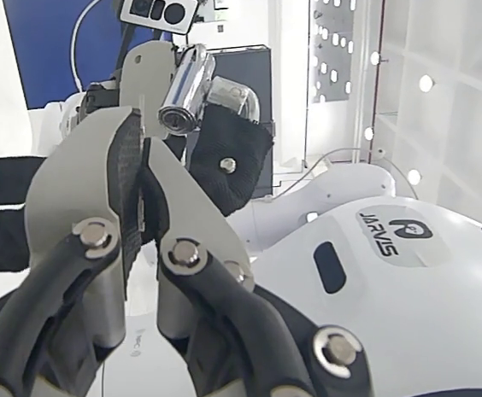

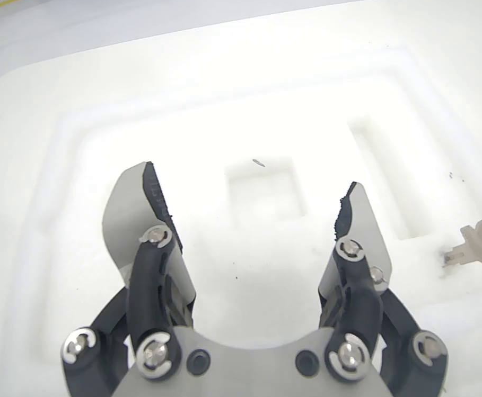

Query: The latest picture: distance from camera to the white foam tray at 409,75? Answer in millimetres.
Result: Along the camera's viewing axis, the white foam tray at 409,75 is 233 mm out.
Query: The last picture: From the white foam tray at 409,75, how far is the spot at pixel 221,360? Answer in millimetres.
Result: A string stretched from the white foam tray at 409,75 to the spot at pixel 221,360 would measure 293 mm.
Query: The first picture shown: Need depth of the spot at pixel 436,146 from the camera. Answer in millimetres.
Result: The spot at pixel 436,146 is at a depth of 6353 mm.
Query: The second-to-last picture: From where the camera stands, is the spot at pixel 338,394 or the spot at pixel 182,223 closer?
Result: Measured from the camera, the closer of the spot at pixel 338,394 and the spot at pixel 182,223 is the spot at pixel 338,394.
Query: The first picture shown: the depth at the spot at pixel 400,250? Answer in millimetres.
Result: Relative to the camera, the spot at pixel 400,250 sits at a depth of 389 mm.
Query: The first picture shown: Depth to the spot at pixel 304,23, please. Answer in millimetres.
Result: The camera is separated from the spot at pixel 304,23 by 6635 mm.
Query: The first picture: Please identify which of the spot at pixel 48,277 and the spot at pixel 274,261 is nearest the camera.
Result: The spot at pixel 48,277 and the spot at pixel 274,261 differ in depth, and the closer of them is the spot at pixel 48,277.
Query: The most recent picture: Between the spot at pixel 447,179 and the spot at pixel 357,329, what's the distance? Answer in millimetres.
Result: Going straight from the spot at pixel 447,179 to the spot at pixel 357,329 covers 179 mm.
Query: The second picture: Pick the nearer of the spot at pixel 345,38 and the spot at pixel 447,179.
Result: Looking at the spot at pixel 345,38 and the spot at pixel 447,179, the camera sits closer to the spot at pixel 447,179.
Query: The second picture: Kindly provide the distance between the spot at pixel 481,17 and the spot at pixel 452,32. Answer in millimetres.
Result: As the crow flies, the spot at pixel 481,17 to the spot at pixel 452,32 is 59 mm.
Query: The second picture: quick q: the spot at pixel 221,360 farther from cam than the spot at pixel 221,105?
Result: No.
